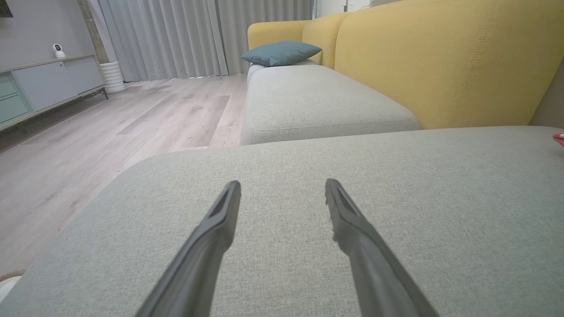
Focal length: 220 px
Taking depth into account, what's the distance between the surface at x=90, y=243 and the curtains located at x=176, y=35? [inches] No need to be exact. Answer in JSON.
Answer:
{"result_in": 149}
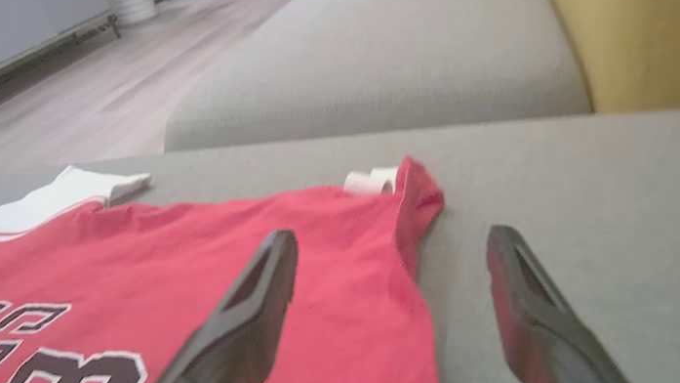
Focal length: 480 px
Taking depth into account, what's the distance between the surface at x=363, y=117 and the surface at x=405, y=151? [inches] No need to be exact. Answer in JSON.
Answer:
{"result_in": 9}
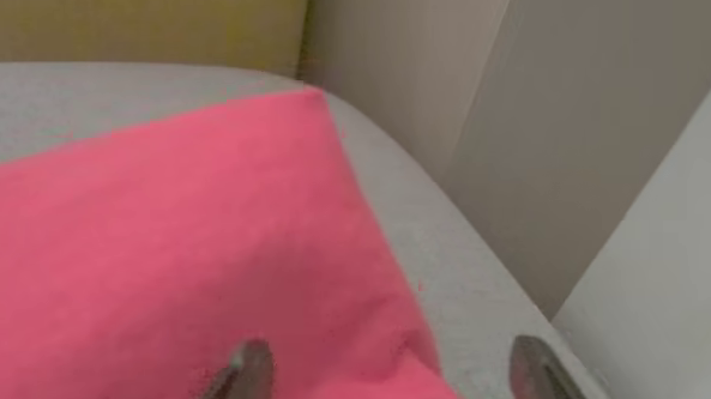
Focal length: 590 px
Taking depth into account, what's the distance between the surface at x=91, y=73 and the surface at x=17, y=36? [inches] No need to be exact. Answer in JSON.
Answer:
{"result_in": 4}
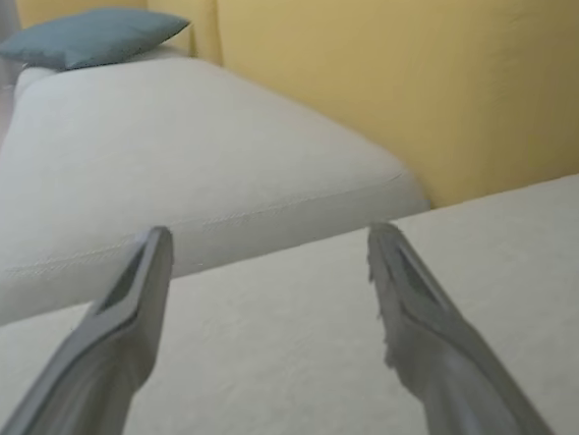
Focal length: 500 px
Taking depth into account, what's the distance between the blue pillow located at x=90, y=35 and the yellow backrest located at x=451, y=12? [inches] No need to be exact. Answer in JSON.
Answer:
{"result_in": 48}
